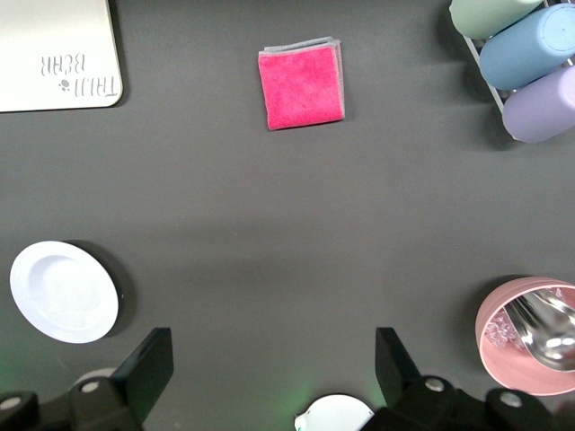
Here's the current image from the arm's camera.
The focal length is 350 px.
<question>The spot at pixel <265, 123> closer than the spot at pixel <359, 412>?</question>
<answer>yes</answer>
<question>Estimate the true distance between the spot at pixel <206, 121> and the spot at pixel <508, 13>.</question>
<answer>It's about 432 mm.</answer>
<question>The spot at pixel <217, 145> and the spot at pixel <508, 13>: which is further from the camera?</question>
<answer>Farther: the spot at pixel <217, 145></answer>
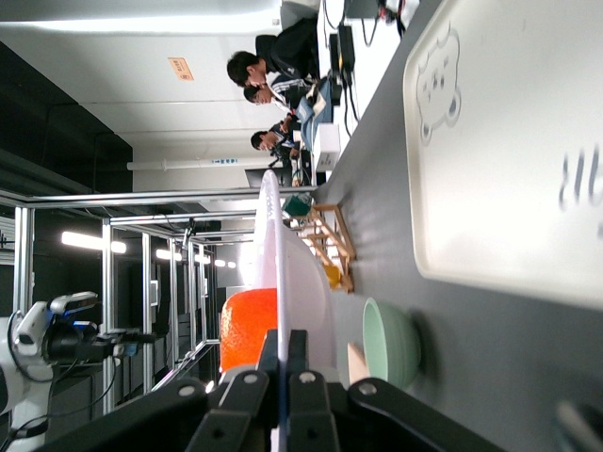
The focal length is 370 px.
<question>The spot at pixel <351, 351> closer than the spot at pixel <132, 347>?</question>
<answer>no</answer>
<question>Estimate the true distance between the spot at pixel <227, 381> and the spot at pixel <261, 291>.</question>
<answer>It's about 104 mm.</answer>
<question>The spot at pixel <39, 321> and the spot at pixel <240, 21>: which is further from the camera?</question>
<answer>Farther: the spot at pixel <240, 21></answer>
